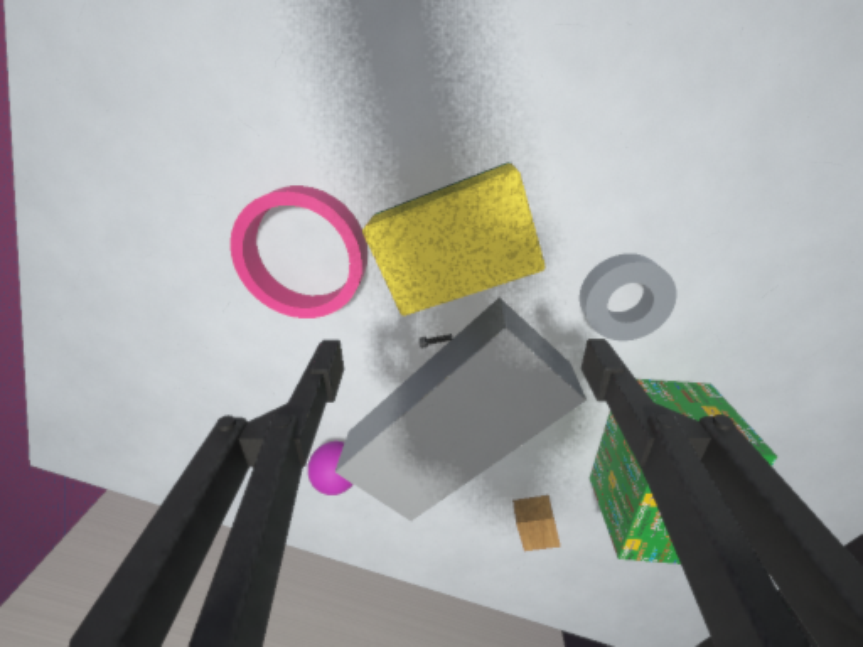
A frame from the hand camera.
Query: How far do the fingertips need to slide left or right to match up with the ball? Round it.
Result: 0.10 metres left
Query: Still short of the box located at (460, 413) after the jaws advance 0.2 metres straight ahead? Reply YES or NO.
Result: NO
Query: Is the fingertip distance to the roll of tape located at (641, 312) shorter than 0.1 metres? Reply YES or NO.
Result: NO
Query: gripper has to go left to reach the roll of tape located at (262, 275)? Reply YES or NO.
Result: YES
Query: what's the forward distance to the ball from the fingertips along the gripper's axis
Round it.
Result: 0.12 metres
Query: So is the block located at (536, 523) closer to the fingertips, or the sponge located at (455, 240)?
Result: The sponge
Query: To point directly at the ball, which way does the arm need to shift in the wrist camera view, upward or downward?
Result: Down
Query: In this image, how far are the gripper's fingertips from the bolt? Round it.
Result: 0.19 metres
